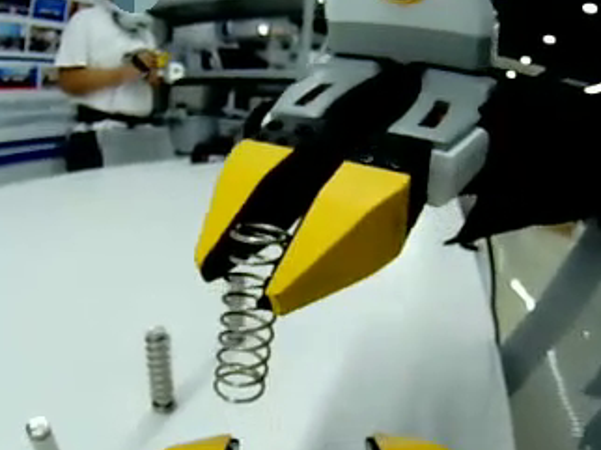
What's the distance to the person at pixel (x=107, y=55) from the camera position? 132.8 cm.
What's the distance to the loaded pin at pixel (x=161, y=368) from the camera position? 21.3 cm.
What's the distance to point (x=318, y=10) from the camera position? 242.4 cm.
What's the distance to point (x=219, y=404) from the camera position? 23.6 cm.
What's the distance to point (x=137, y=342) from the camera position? 29.4 cm.
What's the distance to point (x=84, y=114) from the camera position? 141.7 cm.
